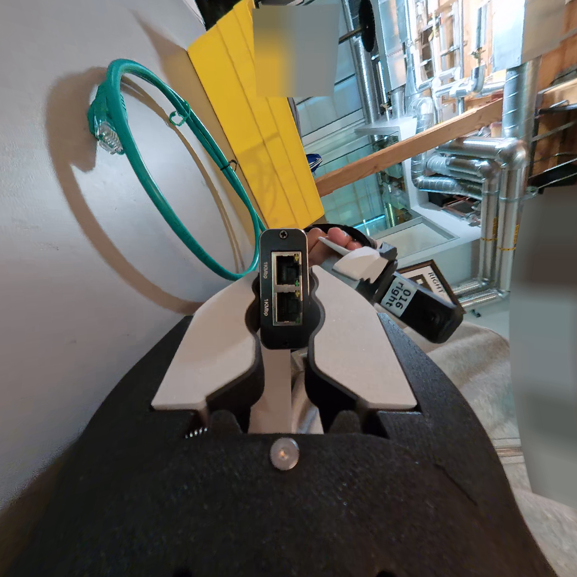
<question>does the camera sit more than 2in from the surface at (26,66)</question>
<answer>yes</answer>
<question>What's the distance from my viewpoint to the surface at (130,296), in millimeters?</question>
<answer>107mm</answer>
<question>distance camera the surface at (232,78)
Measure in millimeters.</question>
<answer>327mm</answer>
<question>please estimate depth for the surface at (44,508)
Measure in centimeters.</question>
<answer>6.1cm</answer>
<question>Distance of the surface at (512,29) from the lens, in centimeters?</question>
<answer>179.3cm</answer>
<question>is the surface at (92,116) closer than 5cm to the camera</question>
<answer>no</answer>
